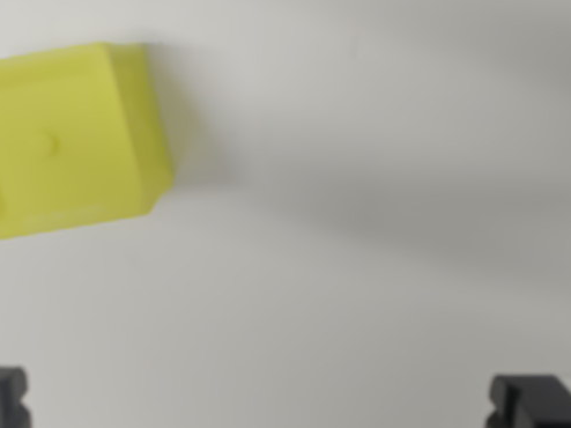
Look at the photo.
1. In this picture, how far from the camera is the point at (57, 189)?
185 mm.
2. Calculate the distance from the point at (227, 159) to the point at (230, 420).
119 mm.
3. What's the additional depth of the point at (376, 388) compared with the point at (484, 4)?
37 mm.
4. i need the depth for the point at (227, 159)
235 mm.
5. Compute the depth of the point at (44, 12) in camera coordinates.
221 mm.
6. Taking 440 mm as the threshold, is the point at (461, 52) beyond it from the camera? Write 1 for yes and 0 for no.
0
7. Give the depth of the point at (230, 420) relative to the camera.
263 mm.
8. If I drew a straight line from the point at (57, 189) to the point at (44, 12), how long would it be?
79 mm.
